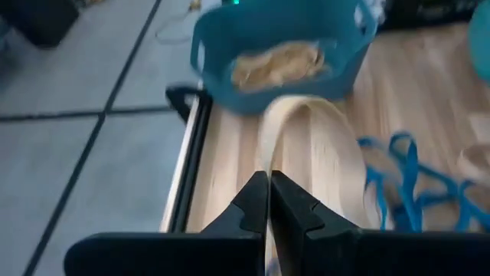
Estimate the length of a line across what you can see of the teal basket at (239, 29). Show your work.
Physical span ≈ 25.7 cm
Edges: (191, 57), (363, 57)
Span in pixels = 363 − 191 = 172 px
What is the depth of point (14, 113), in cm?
222.7
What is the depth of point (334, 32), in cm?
46.4
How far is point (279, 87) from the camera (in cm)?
37.3
